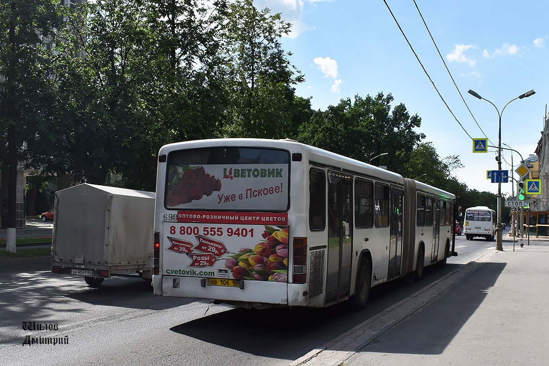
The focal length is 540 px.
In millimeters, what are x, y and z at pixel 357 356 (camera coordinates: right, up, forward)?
(931, -1946, 6039)

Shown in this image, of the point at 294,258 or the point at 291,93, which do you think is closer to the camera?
the point at 294,258

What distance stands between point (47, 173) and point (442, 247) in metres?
17.0

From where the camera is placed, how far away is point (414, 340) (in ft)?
23.1

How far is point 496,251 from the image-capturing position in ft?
93.9

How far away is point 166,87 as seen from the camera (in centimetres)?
2514

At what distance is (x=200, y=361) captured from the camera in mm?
6137

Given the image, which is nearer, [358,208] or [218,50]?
[358,208]

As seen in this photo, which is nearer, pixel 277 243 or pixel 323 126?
pixel 277 243

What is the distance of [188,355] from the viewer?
6.40 meters

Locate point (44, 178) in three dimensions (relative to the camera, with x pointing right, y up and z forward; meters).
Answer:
(-10.57, 0.22, 24.77)

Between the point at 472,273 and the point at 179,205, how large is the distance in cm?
1169

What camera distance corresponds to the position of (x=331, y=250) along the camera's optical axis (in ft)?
26.9

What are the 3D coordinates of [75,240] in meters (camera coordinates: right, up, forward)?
(-4.42, -1.28, 11.99)

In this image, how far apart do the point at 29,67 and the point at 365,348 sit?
18298mm

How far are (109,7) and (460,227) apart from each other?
44516 mm

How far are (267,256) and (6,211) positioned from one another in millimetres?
39661

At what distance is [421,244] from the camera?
15.3 meters

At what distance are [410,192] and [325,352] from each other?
8.40m

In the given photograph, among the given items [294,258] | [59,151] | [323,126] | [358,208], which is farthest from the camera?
[323,126]

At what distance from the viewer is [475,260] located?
72.8ft

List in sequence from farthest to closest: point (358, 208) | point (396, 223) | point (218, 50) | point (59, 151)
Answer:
point (218, 50) > point (59, 151) > point (396, 223) > point (358, 208)

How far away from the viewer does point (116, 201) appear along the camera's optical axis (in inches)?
472
